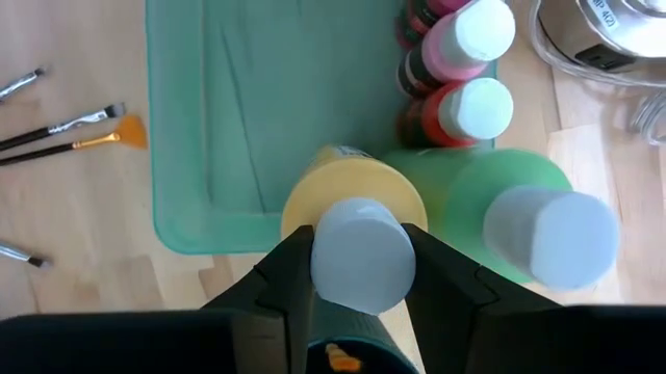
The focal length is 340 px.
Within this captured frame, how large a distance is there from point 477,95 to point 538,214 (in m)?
0.076

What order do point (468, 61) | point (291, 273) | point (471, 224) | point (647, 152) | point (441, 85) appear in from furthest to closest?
point (647, 152) → point (441, 85) → point (468, 61) → point (471, 224) → point (291, 273)

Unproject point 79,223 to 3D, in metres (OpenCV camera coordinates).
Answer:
(-0.181, 0.029, 0.240)

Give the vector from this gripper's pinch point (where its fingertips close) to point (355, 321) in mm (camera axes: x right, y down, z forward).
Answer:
(2, 51, 60)

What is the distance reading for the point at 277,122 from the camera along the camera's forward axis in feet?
0.790

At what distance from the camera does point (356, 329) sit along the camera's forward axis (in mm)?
158

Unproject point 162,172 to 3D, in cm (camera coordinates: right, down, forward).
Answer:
(-12.0, -0.8, 24.0)

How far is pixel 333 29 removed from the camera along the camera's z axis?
236 millimetres

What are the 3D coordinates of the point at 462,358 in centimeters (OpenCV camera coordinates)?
(2.6, 3.4, 6.5)

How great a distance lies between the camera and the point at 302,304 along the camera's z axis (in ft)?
0.253

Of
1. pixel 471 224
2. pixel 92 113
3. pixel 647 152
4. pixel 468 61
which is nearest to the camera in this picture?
pixel 471 224

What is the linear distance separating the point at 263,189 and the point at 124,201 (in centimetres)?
10.0

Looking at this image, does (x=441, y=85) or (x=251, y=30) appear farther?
(x=251, y=30)

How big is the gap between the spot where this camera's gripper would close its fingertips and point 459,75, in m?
0.104

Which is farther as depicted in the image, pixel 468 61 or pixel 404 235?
pixel 468 61

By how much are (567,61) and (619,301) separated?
199mm

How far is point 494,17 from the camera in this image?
14.2 centimetres

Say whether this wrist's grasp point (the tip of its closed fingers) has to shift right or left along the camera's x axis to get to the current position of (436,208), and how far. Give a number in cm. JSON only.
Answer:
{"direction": "right", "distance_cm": 2.7}

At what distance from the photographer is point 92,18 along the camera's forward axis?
0.226 metres

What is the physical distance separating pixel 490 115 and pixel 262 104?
0.152 meters

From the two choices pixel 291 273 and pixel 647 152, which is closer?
pixel 291 273

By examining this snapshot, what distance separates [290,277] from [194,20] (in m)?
0.225

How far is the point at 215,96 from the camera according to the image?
0.236m

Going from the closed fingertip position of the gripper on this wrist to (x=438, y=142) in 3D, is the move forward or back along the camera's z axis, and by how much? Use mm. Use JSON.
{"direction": "forward", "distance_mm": 65}

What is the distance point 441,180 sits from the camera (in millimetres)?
127

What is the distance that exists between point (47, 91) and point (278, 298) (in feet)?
0.866

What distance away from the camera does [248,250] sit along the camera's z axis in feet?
0.808
